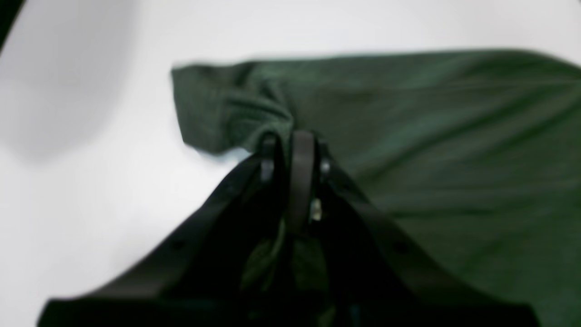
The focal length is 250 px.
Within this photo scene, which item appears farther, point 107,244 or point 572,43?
point 572,43

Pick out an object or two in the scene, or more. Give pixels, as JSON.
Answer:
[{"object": "T-shirt", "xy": [409, 136]}]

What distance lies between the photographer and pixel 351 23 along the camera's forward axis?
15.5 cm

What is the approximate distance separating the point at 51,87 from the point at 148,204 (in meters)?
0.088

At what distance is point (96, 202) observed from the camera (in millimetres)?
121

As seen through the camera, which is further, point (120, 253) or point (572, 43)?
point (572, 43)

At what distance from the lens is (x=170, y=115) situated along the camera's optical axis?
0.133m

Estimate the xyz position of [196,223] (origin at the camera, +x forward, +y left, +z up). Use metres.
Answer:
(0.067, 0.027, -0.016)

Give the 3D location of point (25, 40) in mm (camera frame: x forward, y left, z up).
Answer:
(140, 158, 74)

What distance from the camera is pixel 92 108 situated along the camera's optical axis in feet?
0.434

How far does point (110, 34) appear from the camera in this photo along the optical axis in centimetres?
14.4

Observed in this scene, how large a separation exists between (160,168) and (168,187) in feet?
0.037

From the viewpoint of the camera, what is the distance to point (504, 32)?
0.524ft

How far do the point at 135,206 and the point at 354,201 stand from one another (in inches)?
4.22

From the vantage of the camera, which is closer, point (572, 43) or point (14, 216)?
point (14, 216)

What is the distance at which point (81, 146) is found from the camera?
12.7cm

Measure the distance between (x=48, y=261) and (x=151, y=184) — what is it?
0.057 m

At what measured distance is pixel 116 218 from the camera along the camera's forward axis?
0.119 m
